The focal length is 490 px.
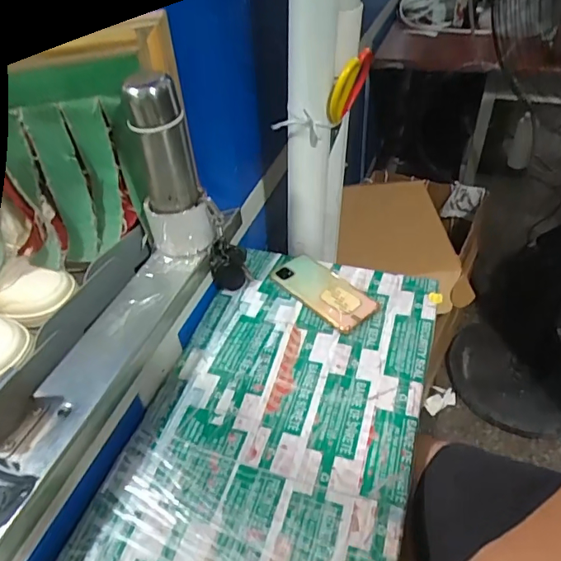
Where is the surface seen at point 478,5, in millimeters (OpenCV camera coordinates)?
(686, -951, 1679)

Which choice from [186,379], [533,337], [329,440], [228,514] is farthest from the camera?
[533,337]

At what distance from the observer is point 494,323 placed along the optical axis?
1.390 metres

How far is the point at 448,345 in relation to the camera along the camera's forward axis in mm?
1470

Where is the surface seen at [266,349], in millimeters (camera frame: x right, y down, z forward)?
(-18, 93, 657)

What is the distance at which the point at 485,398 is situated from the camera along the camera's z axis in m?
1.340

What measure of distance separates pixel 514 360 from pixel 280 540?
3.555 feet

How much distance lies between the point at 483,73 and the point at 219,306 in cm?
112.5

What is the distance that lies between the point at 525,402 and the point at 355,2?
3.651 feet

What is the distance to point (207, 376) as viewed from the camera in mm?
627

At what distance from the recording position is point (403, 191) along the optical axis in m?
1.308

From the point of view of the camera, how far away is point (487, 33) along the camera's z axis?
67.53 inches

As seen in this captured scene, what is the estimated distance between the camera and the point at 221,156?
31.03 inches

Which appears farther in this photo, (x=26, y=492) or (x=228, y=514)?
(x=228, y=514)

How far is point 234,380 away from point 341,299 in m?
0.196

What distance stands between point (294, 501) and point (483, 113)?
1.449 metres

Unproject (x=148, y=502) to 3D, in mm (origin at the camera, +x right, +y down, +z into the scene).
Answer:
(-140, 235, 515)

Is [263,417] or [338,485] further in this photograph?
[263,417]

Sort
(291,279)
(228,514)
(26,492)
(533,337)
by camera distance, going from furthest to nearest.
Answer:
1. (533,337)
2. (291,279)
3. (228,514)
4. (26,492)

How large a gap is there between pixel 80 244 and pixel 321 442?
1.406 feet

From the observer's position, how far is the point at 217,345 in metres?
0.664

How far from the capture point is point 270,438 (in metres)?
0.560

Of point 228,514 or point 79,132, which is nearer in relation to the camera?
point 228,514
